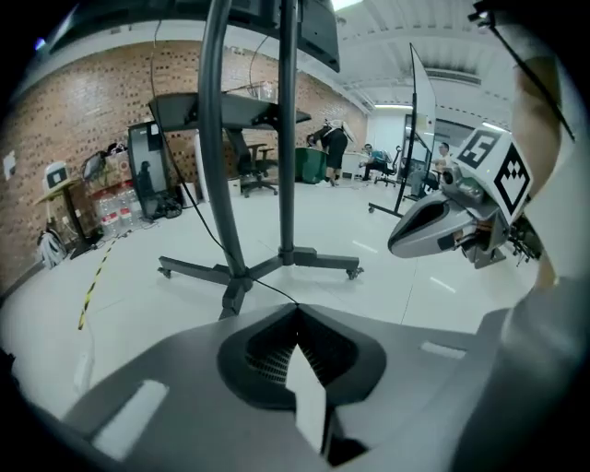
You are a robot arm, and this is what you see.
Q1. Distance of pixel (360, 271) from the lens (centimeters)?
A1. about 53.9 cm

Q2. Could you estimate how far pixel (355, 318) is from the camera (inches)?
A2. about 3.1 in

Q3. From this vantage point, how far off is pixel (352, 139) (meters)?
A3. about 2.020 m

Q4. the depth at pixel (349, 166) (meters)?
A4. about 3.727 m

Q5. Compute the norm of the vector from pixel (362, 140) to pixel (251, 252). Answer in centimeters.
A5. about 574.6 cm

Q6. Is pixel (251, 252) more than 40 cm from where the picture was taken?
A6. yes

